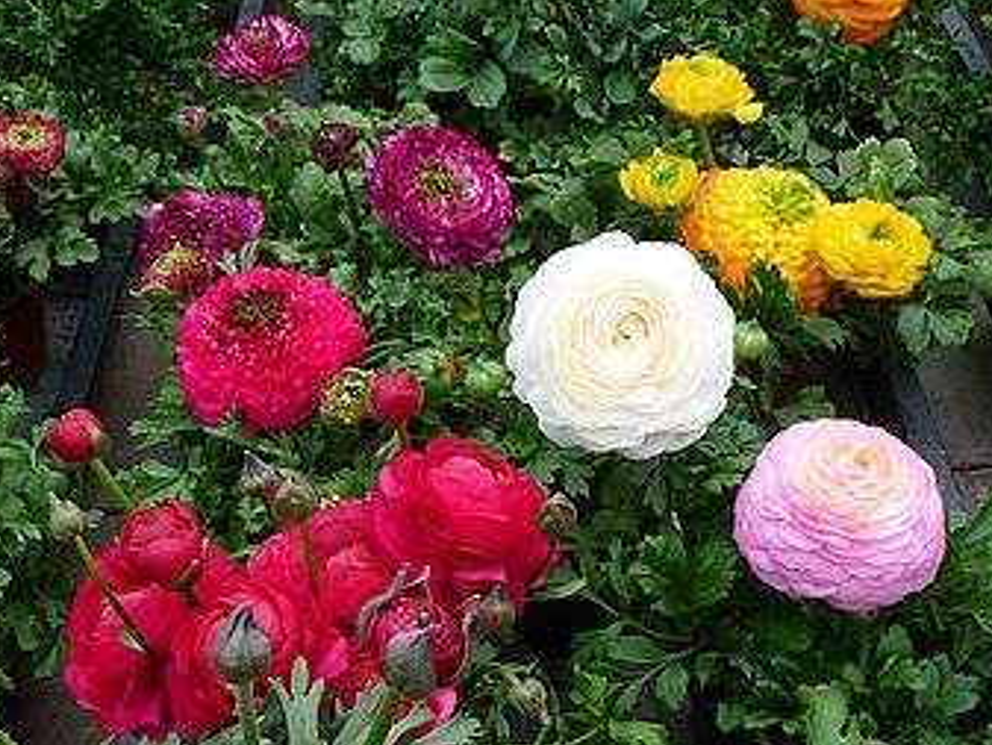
Does a 70 millimeters opening suffice to grasp the white ranunculus flower @ x=622, y=345 across its width?
A. Yes B. No
B
Width across the crimson ranunculus flower @ x=266, y=345, please.
A. 78 millimeters B. 116 millimeters
A
What depth would a depth sensor at the camera report for the crimson ranunculus flower @ x=266, y=345?
A. 1019 millimeters B. 1984 millimeters
A
